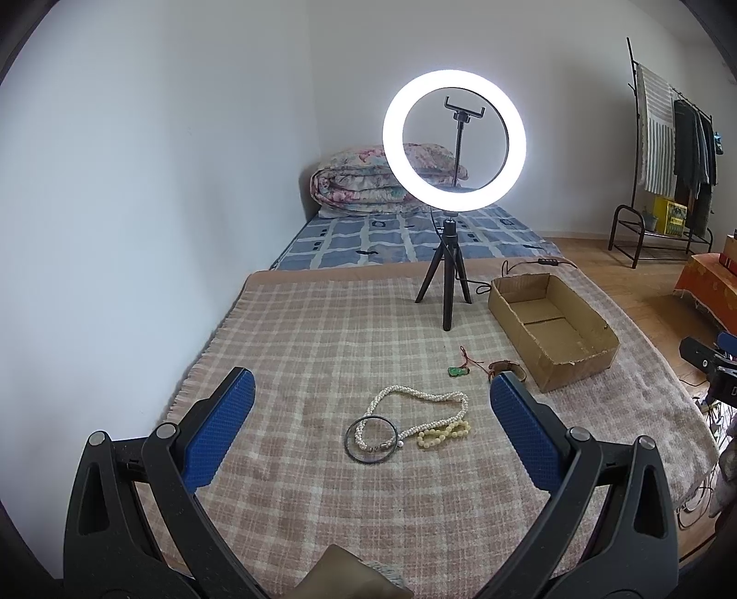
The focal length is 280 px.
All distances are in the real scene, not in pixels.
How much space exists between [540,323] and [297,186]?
111.0 cm

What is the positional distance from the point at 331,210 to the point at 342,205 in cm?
5.9

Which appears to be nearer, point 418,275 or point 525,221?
point 418,275

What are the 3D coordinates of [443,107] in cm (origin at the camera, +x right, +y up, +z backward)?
(45.3, 113.9, -145.1)

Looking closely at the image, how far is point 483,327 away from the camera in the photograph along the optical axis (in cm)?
51.8

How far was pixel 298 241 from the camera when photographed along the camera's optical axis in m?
1.10

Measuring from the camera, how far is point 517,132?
15.49 inches

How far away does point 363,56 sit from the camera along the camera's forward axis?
1.29 metres

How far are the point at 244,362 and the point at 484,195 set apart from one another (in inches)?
20.77

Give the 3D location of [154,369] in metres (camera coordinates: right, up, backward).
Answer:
(-0.366, -0.132, -0.365)

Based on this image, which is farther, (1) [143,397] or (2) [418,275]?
(2) [418,275]

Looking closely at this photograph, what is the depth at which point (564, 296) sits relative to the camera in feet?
1.65

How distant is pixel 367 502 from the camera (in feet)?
0.85

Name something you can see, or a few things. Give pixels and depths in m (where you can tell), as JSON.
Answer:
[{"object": "checked blanket", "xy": [323, 332], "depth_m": 0.545}, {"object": "folded quilt", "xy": [359, 182], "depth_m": 1.246}, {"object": "cream bead bracelet", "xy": [444, 432]}, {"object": "tripod", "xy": [449, 265], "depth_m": 0.515}, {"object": "white pearl necklace", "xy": [417, 398]}, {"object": "dark bangle", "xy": [371, 437]}]

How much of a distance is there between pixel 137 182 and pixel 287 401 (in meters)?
0.44

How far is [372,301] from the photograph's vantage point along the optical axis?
0.63m

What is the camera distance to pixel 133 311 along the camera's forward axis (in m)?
0.33

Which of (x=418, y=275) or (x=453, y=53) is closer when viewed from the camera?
(x=418, y=275)
